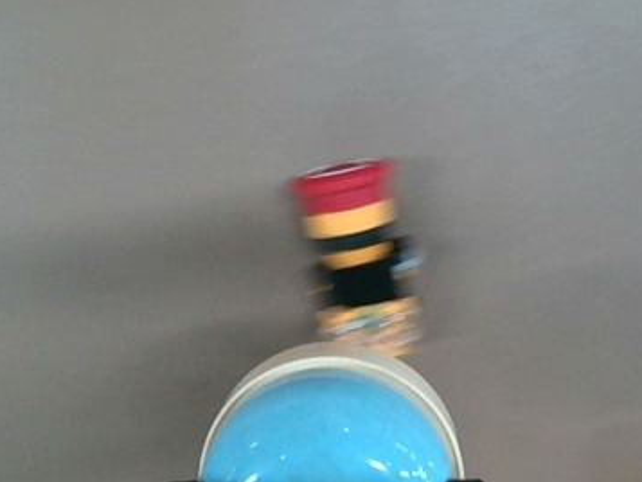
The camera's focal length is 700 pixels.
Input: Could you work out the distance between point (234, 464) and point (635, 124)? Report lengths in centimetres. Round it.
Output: ~22 cm
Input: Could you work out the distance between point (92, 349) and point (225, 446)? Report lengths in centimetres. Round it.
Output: ~18 cm
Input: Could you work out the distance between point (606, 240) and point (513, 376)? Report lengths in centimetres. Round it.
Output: ~7 cm
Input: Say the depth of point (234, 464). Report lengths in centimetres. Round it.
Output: ~15 cm
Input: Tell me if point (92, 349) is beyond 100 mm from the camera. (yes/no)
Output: yes
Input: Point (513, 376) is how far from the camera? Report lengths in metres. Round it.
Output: ~0.30 m
